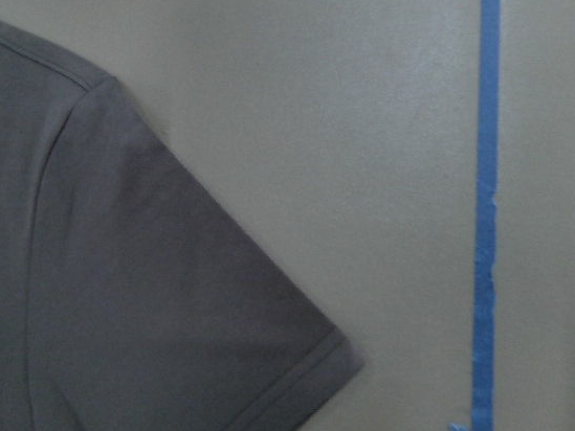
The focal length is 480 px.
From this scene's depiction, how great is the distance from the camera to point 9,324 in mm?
260

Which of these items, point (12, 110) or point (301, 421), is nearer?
point (301, 421)

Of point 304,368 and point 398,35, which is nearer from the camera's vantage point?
point 304,368

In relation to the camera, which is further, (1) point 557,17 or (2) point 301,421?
(1) point 557,17

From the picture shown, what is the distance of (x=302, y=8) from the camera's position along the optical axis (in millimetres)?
281

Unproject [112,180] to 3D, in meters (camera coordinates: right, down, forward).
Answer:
(-0.099, -0.020, 0.271)

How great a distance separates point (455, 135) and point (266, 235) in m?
0.113

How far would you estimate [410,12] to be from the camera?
10.80 inches

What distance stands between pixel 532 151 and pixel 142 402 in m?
0.240

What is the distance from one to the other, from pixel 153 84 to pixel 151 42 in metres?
0.027

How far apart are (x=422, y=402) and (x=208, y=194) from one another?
15.2cm

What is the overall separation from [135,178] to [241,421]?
5.60 inches

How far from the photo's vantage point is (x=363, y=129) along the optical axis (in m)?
0.264

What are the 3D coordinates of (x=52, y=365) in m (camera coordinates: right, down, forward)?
(-0.126, 0.081, 0.255)

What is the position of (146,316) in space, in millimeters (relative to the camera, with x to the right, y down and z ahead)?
(-76, 54, 256)

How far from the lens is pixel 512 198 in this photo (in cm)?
25.1

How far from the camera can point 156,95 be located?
27.9 cm

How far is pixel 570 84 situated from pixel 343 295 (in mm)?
163

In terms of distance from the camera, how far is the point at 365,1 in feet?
0.912

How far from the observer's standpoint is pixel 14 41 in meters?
0.293

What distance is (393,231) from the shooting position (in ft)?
0.830
